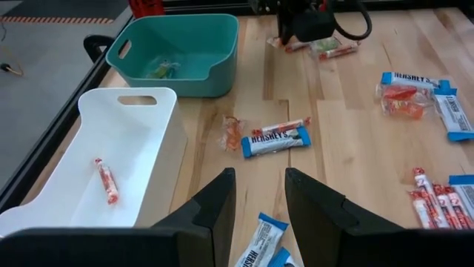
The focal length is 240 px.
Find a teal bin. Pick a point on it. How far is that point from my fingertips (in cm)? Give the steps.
Where the fingertips would meet: at (261, 177), depth ≈ 11.0 cm
Teal bin: at (191, 40), depth ≈ 46.0 cm
Ahead = object depth − fingertip depth = 46.0 − 11.0 = 35.0 cm
Right of the fingertips ≈ -10.2 cm
Down from the fingertips ≈ -20.2 cm
Straight-line distance = √(ahead² + right² + down²) = √(35.0² + (-10.2)² + (-20.2)²) = 41.7 cm
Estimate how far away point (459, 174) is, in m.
0.289
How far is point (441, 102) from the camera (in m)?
0.345
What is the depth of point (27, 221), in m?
0.243
